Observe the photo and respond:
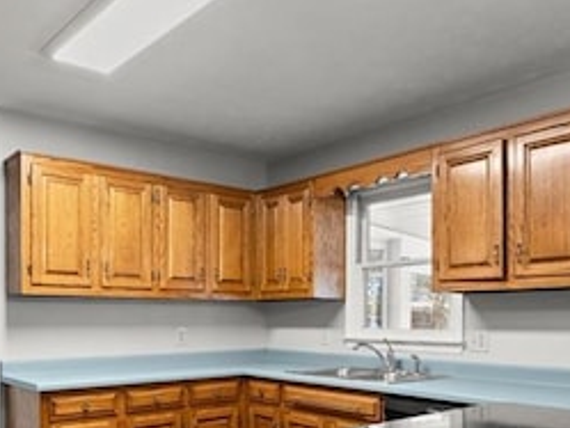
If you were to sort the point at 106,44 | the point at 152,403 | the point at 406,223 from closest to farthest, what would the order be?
the point at 106,44
the point at 152,403
the point at 406,223

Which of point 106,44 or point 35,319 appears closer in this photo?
point 106,44

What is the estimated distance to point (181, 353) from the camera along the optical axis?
4404 millimetres

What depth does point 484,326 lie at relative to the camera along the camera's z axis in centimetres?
337

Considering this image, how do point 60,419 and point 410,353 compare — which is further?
point 410,353

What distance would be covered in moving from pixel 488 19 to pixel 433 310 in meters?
1.77

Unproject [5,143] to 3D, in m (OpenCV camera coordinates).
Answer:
(-1.59, -0.37, 3.91)

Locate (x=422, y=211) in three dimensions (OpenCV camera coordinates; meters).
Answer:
(0.89, 0.01, 4.10)

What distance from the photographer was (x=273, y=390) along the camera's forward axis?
3696 mm

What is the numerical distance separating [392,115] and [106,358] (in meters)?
2.35

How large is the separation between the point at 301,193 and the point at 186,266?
893 millimetres

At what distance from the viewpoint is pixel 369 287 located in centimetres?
429

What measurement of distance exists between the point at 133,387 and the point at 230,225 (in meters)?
1.40

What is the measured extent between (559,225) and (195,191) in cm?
239

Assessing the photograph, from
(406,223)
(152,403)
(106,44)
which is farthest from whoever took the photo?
(406,223)

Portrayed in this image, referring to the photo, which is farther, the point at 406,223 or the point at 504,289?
the point at 406,223

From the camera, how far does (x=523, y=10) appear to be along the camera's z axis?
2619 mm

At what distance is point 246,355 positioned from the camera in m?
4.74

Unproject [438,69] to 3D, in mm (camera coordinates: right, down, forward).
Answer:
(768, -686, 3247)

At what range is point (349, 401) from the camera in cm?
314

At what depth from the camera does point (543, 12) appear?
2.63 meters

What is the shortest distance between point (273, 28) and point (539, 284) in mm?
1607

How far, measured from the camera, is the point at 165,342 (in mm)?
4360
